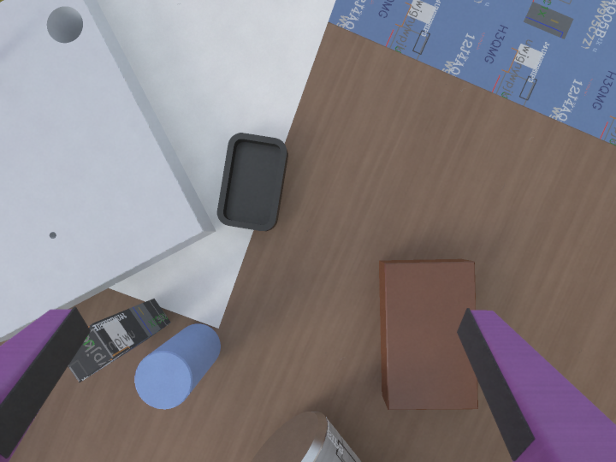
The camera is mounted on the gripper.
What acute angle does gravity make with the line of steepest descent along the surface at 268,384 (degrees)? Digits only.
90
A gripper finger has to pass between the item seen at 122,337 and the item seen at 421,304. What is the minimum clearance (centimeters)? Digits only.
16.2
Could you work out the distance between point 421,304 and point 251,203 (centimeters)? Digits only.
14.5
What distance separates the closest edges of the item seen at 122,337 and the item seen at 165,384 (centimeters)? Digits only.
1.0
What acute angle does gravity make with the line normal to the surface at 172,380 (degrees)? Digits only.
0
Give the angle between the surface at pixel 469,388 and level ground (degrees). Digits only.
0
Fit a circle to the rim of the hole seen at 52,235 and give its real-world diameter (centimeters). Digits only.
0.5
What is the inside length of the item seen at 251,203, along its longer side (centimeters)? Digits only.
6.1
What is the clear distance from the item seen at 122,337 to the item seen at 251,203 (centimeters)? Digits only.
8.1
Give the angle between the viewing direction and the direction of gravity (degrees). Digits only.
1
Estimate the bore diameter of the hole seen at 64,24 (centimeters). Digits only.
2.6
